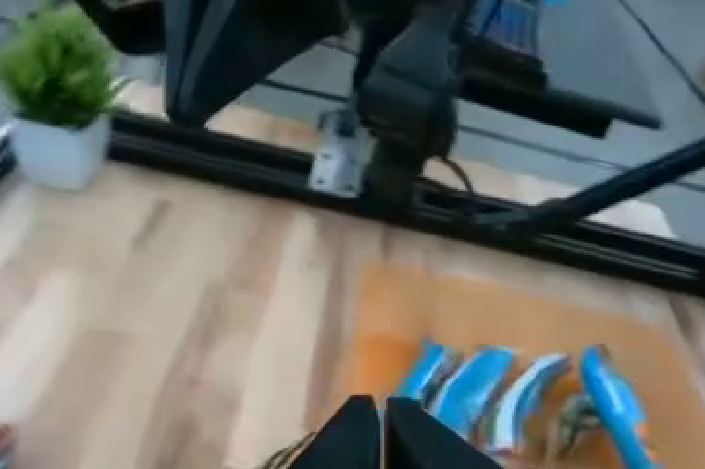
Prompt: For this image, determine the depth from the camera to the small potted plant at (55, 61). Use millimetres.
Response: About 509 mm.

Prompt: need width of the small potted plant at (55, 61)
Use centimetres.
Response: About 9.6 cm.

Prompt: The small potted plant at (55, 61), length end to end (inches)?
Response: About 5.8 in.

